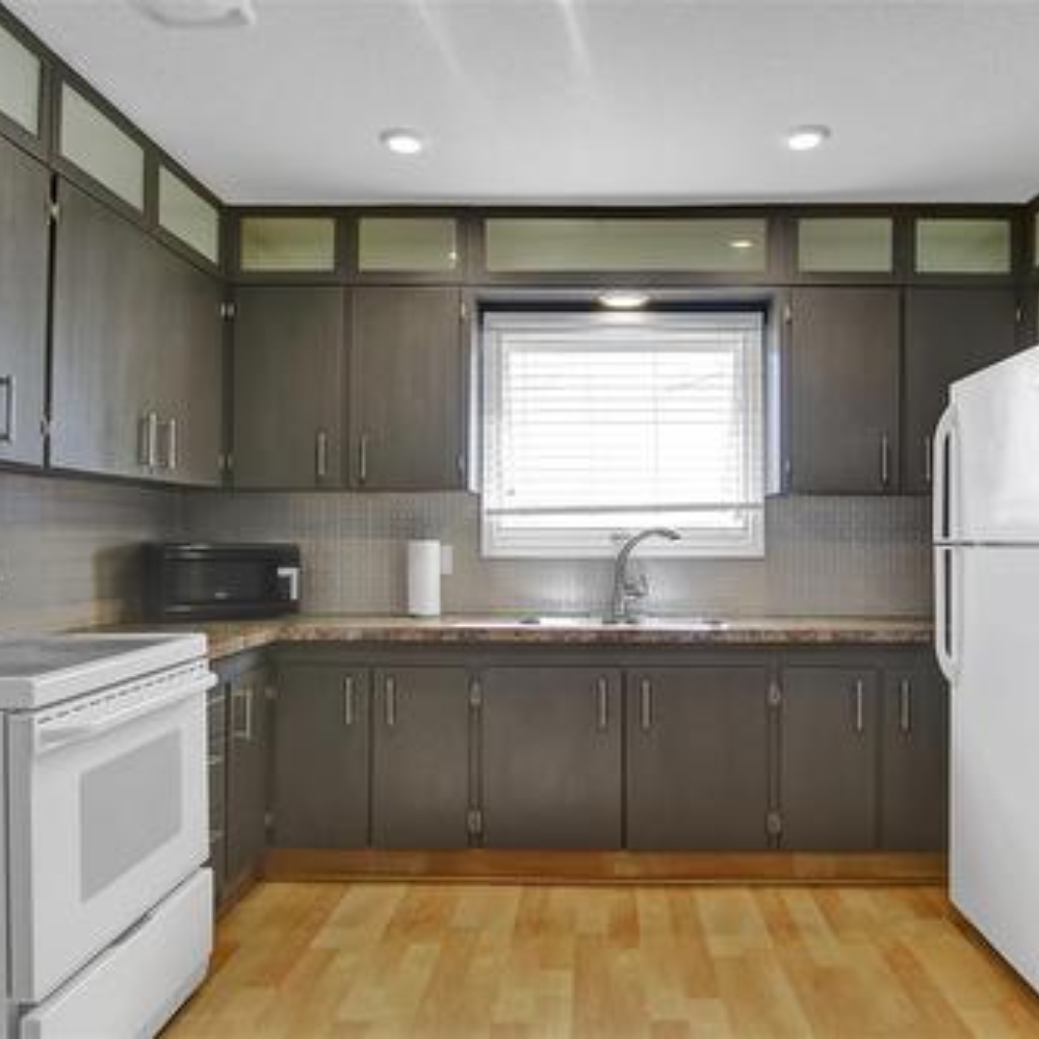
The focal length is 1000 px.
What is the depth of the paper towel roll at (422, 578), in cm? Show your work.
Edges: (424, 539), (424, 618)
Actual span: about 30.6 cm
Span in the image = 618 - 539 = 79 px
Depth = focal length * actual span / span in the image = 1000 * 30.6 / 79 = 387.3 cm
